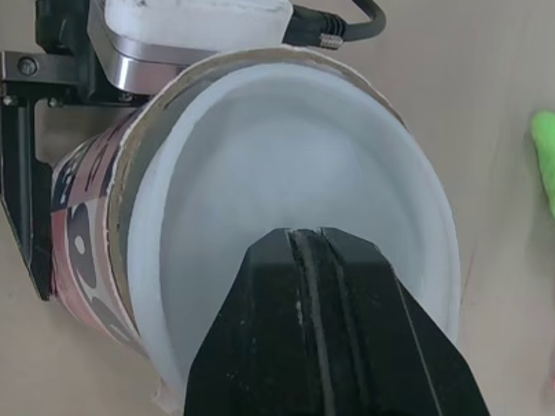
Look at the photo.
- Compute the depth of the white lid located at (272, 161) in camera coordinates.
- Approx. 107 mm.
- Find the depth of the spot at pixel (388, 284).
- Approx. 73 mm.
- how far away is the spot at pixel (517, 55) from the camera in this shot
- Approx. 367 mm.
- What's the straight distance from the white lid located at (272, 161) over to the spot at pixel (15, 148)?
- Approx. 115 mm.
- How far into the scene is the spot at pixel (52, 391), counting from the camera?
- Approx. 216 mm.
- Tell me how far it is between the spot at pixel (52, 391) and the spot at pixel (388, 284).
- Approx. 189 mm.
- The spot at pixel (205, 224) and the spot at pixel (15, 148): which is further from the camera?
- The spot at pixel (15, 148).
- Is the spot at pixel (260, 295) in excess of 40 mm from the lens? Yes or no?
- Yes.
